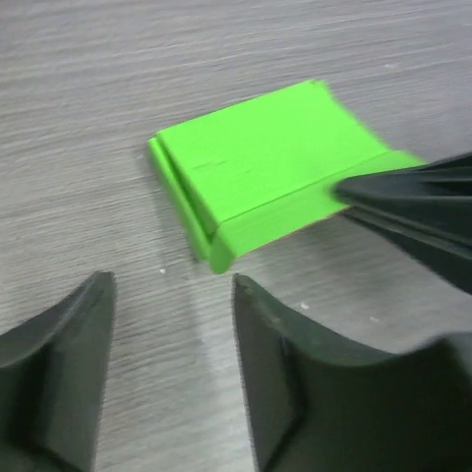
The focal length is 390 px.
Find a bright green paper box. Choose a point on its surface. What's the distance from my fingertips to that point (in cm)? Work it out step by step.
Where the fingertips would meet: pixel (173, 285), depth: about 14.9 cm
Bright green paper box: pixel (250, 171), depth: about 21.5 cm
Forward = object depth - fingertip depth = 21.5 - 14.9 = 6.6 cm
Right of the fingertips: about 4.1 cm
Down from the fingertips: about -5.5 cm
Straight-line distance = sqrt(forward^2 + right^2 + down^2) = sqrt(6.6^2 + 4.1^2 + (-5.5)^2) = 9.5 cm
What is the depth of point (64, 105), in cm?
25.8
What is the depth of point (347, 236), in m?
0.27
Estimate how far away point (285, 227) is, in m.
0.19
